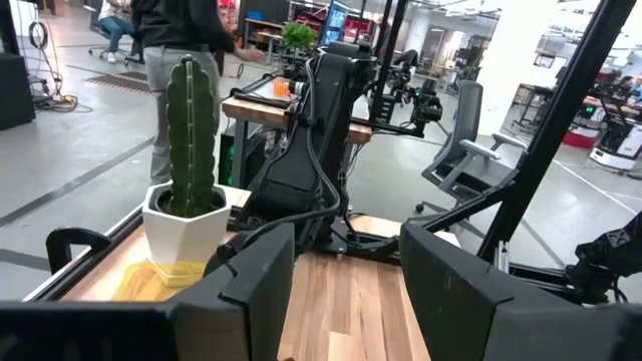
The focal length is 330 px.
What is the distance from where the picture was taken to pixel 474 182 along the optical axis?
80.82 inches

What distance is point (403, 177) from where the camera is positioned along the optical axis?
11.447 feet

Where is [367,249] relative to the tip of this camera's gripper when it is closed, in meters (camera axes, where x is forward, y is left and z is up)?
(0.583, -0.085, -0.122)

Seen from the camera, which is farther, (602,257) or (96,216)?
(96,216)

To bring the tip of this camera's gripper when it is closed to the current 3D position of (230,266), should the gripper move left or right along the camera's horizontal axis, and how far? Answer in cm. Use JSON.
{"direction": "left", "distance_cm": 3.1}

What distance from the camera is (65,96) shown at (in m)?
3.473

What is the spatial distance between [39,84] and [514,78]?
598.9cm

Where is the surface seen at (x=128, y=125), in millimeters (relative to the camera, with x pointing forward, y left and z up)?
(3293, 1983, 586)

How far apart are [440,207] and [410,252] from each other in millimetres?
3127

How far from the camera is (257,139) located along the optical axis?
2.250 meters

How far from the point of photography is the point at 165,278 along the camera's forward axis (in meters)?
0.533

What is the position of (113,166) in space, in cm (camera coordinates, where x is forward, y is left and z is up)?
(253.3, 164.5, 12.8)

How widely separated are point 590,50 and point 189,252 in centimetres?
69.9

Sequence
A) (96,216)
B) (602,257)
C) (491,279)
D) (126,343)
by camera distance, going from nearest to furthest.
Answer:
(126,343)
(491,279)
(602,257)
(96,216)

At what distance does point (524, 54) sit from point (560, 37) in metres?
0.703

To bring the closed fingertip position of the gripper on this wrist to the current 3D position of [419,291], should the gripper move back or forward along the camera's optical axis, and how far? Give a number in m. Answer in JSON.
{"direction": "back", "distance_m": 0.021}

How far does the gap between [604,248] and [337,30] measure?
9.141 feet

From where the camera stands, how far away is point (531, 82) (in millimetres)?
5114

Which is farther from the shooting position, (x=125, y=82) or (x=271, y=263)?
(x=125, y=82)

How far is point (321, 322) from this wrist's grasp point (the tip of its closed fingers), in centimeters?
47.1

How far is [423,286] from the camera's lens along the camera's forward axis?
8.6 centimetres

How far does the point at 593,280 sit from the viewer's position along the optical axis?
26.83 inches

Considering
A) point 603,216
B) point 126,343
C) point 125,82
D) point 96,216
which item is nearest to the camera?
point 126,343

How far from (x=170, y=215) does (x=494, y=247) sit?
2.019 ft

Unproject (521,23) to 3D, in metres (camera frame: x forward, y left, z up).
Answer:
(4.553, -2.807, 2.264)

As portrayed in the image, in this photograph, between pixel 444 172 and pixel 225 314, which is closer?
pixel 225 314

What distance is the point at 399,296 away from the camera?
617 mm
